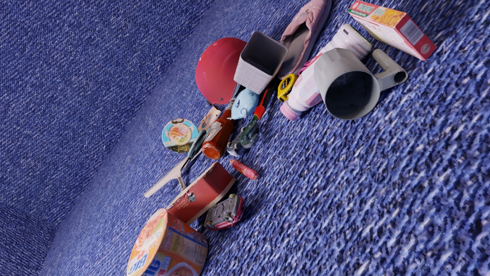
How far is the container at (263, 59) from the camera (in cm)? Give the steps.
Edges: (273, 38), (245, 87)
True span ≈ 13.2 cm
Span in pixels = √((273 − 245)² + (87 − 38)²) = 56 px
Focal length ≈ 350 px
Distance from the camera = focal length × true span ÷ span in pixels = 350 × 13.2 ÷ 56 = 82.5 cm
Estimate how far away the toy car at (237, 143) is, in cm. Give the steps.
Edges: (256, 133), (233, 156)
True span ≈ 7.5 cm
Span in pixels = √((256 − 233)² + (156 − 133)²) = 33 px
Distance from the camera = focal length × true span ÷ span in pixels = 350 × 7.5 ÷ 33 = 79.5 cm
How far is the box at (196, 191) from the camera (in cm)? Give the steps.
Edges: (176, 217), (227, 171)
True span ≈ 15.4 cm
Span in pixels = √((227 − 176)² + (217 − 171)²) = 69 px
Distance from the camera = focal length × true span ÷ span in pixels = 350 × 15.4 ÷ 69 = 78.1 cm
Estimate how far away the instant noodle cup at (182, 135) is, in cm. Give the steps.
Edges: (187, 119), (170, 149)
True span ≈ 11.1 cm
Span in pixels = √((187 − 170)² + (149 − 119)²) = 34 px
Distance from the camera = focal length × true span ÷ span in pixels = 350 × 11.1 ÷ 34 = 114.3 cm
